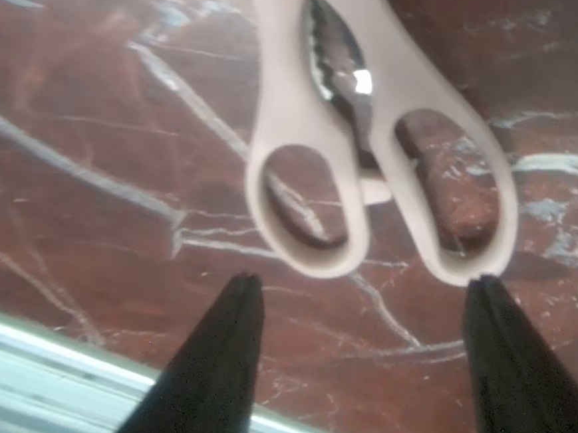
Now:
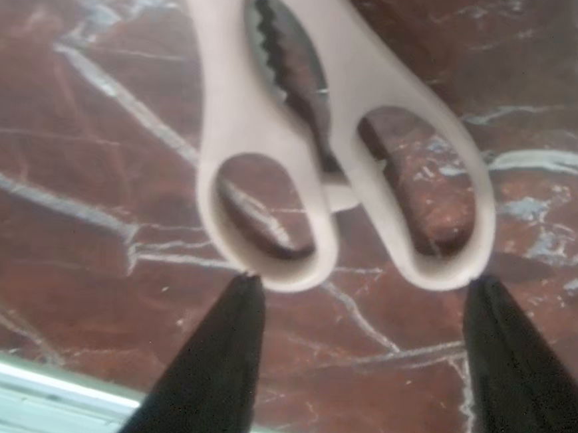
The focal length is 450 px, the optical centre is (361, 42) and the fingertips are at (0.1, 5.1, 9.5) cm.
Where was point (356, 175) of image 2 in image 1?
[391, 171]
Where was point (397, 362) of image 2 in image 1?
[417, 356]
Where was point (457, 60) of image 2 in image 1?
[487, 68]
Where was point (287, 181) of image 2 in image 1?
[327, 175]
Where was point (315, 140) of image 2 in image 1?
[355, 137]
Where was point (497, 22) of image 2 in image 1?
[524, 34]
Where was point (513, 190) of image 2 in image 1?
[534, 192]
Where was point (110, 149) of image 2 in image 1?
[167, 139]
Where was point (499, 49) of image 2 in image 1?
[525, 59]
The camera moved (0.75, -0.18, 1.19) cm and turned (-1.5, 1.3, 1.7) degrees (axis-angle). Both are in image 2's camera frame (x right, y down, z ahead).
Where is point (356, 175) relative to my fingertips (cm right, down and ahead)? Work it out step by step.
Match in image 1: (391, 171)
Lens distortion: small
With the camera's turn undone = (391, 171) rotated by (1.5, -1.3, -1.7) degrees = (384, 157)
Shift in x = 384 - 356 = 28 px
Pixels from centre = 384 - 361 = 23 px
Depth = (focal length × move right - pixels from centre × move ahead) / shift = (450 × 0.75 - 23 × 1.19) / 28 = (337.5 - 27.37) / 28 = 310.13 / 28 = 11.1 cm
Right of the camera ≈ -0.1 cm
Down from the camera ≈ 3.1 cm
From the fingertips = (right, down, depth) - fingertips = (-0.1, 3.1, 11.1) - (0.1, 5.1, 9.5) = (-0.2, -2.0, 1.6) cm
Between the fingers? no
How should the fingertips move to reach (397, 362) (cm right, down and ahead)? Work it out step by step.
Match in image 1: (417, 356)
Lens distortion: small
With the camera's turn undone = (417, 356) rotated by (1.5, -1.3, -1.7) degrees = (415, 336)
Shift in y = 336 - 362 = -26 px
Pixels from centre = 336 - 42 = 294 px
Depth = (focal length × move down - pixels from centre × move ahead) / shift = (450 × (-0.18) - 294 × 1.19) / (-26) = (-81 - 349.86) / (-26) = -430.86 / (-26) = 16.6 cm
Right of the camera ≈ 1.3 cm
Down from the camera ≈ 11.1 cm
From the fingertips = (right, down, depth) - fingertips = (1.3, 11.1, 16.6) - (0.1, 5.1, 9.5) = (1.2, 6.0, 7.1) cm
Between the fingers? no
